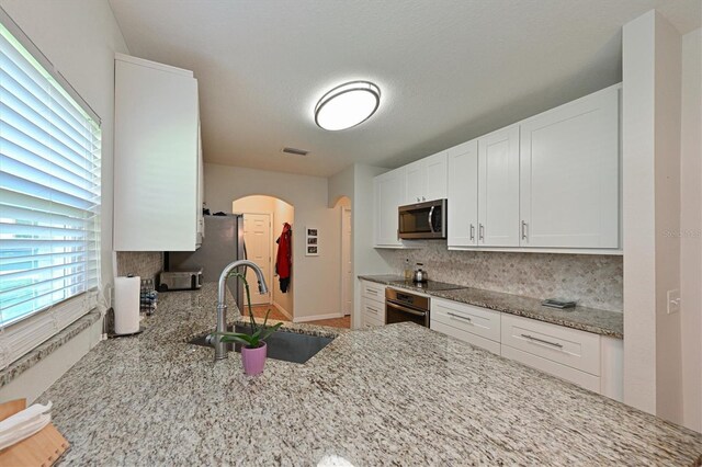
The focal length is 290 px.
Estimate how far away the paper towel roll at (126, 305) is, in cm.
135.1
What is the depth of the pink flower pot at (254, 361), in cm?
95.5
